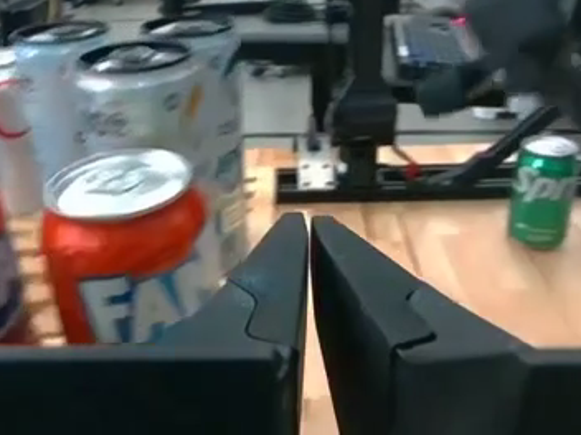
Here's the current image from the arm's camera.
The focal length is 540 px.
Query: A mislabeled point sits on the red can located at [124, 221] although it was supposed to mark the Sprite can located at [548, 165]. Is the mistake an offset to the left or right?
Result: left
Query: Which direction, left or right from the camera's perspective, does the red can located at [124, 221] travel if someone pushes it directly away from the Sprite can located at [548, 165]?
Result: left
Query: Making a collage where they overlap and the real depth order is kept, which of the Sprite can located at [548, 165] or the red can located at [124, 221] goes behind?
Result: the Sprite can
